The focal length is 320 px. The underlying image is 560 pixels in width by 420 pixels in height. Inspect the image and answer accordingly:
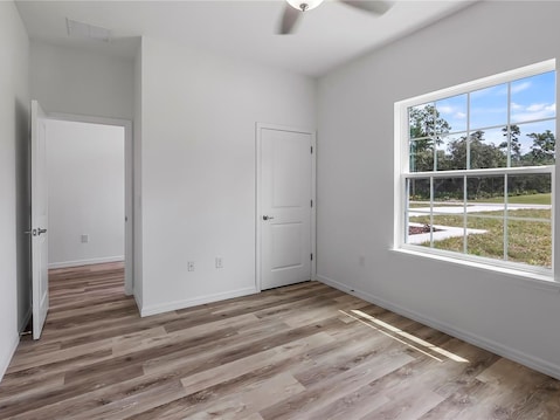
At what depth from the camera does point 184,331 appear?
112 inches

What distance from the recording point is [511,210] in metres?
2.41

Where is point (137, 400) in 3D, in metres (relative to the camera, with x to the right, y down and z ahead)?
(-0.83, 1.12, 1.91)

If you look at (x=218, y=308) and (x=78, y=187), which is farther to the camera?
(x=78, y=187)

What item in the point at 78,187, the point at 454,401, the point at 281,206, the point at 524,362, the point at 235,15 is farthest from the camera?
the point at 78,187

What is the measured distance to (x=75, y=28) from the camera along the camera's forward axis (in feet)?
9.90

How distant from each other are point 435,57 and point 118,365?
3522mm

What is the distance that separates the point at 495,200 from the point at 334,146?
6.30 ft

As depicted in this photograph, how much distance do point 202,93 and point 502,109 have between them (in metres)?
2.78

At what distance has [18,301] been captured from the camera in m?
2.72

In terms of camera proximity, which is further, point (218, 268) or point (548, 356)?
point (218, 268)

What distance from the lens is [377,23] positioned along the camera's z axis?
2.83 m

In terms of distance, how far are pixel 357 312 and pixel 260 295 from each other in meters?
1.16

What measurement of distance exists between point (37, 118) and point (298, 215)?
283 cm

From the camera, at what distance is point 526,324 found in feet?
7.29

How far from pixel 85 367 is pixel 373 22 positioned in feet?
11.6

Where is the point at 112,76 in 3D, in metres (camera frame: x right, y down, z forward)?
(-1.88, -1.50, 3.70)

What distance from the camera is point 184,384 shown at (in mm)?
2073

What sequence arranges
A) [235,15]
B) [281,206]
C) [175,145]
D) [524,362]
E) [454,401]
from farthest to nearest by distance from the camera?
[281,206]
[175,145]
[235,15]
[524,362]
[454,401]

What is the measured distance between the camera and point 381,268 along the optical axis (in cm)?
337

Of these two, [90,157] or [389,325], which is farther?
[90,157]

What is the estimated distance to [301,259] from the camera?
427cm

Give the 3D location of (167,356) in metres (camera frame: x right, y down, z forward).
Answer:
(-0.83, 1.09, 2.42)
